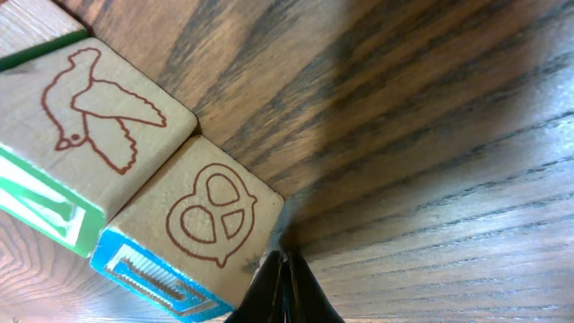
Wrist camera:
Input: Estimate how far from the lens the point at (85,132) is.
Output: Close to 2.1 in.
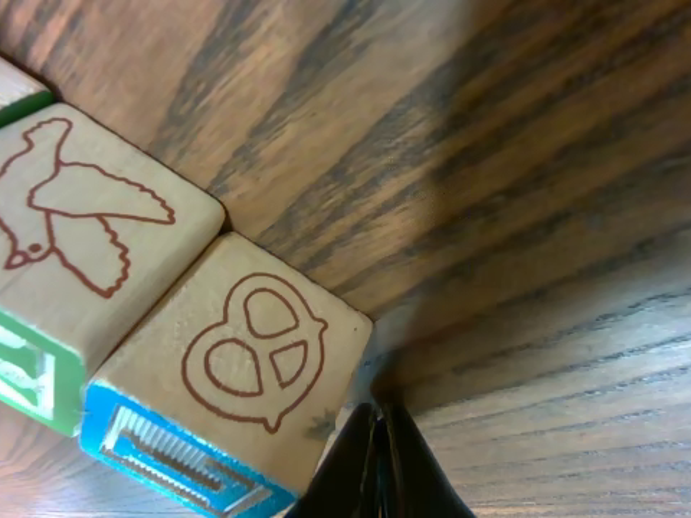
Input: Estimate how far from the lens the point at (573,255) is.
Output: Close to 2.3 in.
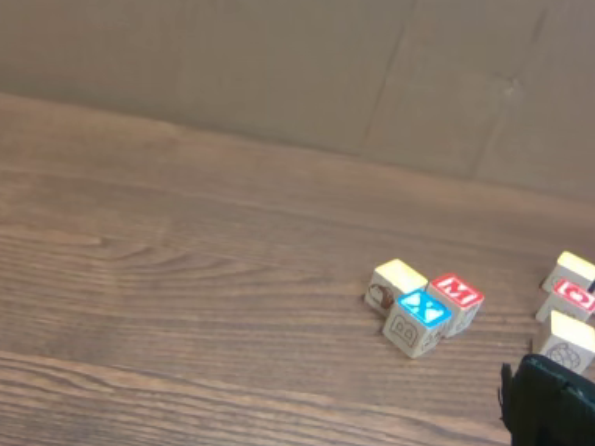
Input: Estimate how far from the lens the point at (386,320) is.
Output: Close to 14.5 in.
